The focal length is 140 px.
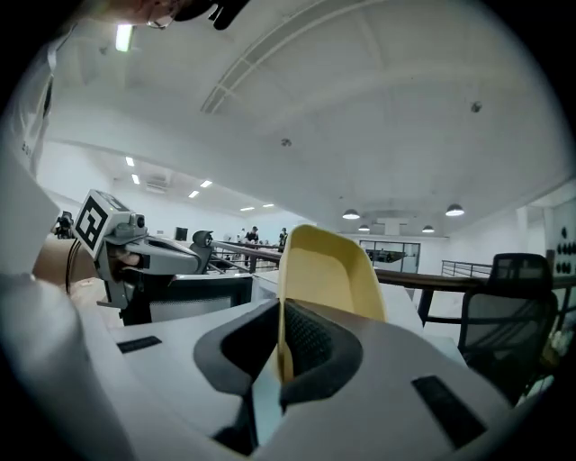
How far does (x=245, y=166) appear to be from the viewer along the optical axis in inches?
102.05

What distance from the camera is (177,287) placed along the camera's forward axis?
0.836 feet

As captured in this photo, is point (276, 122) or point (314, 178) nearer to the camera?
point (276, 122)

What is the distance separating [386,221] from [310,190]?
3720mm

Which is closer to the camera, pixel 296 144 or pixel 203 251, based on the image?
pixel 203 251

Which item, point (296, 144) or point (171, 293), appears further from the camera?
point (296, 144)

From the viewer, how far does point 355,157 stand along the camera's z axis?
2902mm

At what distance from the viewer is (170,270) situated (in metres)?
0.138

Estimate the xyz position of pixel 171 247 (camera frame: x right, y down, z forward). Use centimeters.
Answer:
(-17.4, 2.3, 16.9)

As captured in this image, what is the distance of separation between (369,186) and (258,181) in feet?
11.206

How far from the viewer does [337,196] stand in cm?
459.1

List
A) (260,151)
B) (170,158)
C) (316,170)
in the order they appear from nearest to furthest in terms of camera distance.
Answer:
(170,158)
(260,151)
(316,170)

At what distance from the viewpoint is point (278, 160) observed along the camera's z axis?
3131 millimetres

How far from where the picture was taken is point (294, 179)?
3624 millimetres

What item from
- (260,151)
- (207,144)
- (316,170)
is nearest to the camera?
(207,144)

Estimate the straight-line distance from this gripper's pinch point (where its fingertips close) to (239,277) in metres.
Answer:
0.299

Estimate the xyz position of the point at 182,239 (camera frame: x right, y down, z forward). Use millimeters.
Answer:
(-3595, 241, 4016)

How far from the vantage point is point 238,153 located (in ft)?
7.945

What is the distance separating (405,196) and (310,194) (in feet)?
11.343

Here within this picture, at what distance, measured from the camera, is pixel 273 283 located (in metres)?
0.362

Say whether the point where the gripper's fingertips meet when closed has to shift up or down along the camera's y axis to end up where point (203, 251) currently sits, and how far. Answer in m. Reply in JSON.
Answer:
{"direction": "down", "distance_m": 0.121}

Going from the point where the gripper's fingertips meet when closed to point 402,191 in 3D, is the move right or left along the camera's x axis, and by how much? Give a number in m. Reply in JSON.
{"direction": "right", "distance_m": 3.852}

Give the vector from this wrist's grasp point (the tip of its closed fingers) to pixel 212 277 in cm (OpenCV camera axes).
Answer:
(-18.5, 6.6, 21.3)

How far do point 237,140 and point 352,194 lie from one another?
3.849 meters

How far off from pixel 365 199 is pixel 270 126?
13.107 feet

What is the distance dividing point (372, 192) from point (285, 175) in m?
2.986

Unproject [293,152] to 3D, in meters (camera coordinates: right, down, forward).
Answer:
(0.175, -1.917, 3.002)
